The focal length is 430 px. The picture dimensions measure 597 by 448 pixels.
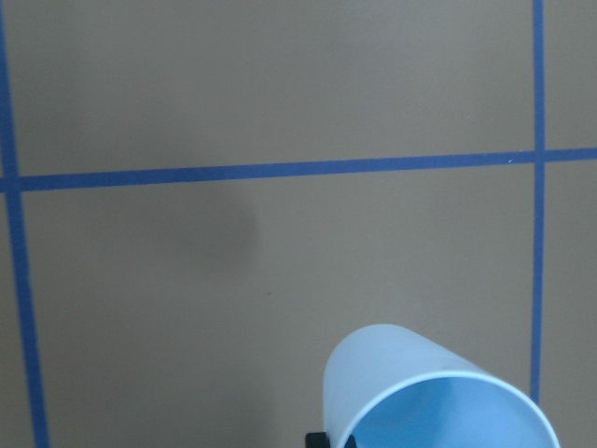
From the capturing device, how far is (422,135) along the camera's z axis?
0.34 meters

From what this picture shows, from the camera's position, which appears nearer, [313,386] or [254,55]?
[254,55]

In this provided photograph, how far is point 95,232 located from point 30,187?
0.05m

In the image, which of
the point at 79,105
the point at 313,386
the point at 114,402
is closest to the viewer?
the point at 79,105

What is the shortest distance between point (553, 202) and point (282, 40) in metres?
0.26

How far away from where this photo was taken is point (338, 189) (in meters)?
0.33

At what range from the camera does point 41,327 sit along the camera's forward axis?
0.30m

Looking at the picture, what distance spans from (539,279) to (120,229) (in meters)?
0.34

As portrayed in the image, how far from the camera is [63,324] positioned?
0.993ft

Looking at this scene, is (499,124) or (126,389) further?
(499,124)

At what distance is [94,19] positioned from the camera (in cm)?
28.6

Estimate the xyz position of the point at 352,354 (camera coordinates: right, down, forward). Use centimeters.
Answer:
(2.5, 6.1, 20.5)

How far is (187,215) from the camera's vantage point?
0.31 metres

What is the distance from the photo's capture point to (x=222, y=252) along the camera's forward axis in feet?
1.05

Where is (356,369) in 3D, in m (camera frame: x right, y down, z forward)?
(0.025, 0.062, 0.188)

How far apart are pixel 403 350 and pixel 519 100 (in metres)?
0.26

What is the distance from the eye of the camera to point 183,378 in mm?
323

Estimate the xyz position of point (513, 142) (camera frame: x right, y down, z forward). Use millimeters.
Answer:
(177, -69, 356)

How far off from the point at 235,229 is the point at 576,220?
0.29 meters

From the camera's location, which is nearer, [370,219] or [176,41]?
[176,41]

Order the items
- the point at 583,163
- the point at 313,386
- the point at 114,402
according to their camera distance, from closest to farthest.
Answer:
the point at 114,402 → the point at 313,386 → the point at 583,163

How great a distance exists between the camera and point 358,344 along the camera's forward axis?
21.4 centimetres

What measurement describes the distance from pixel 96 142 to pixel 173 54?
80 mm
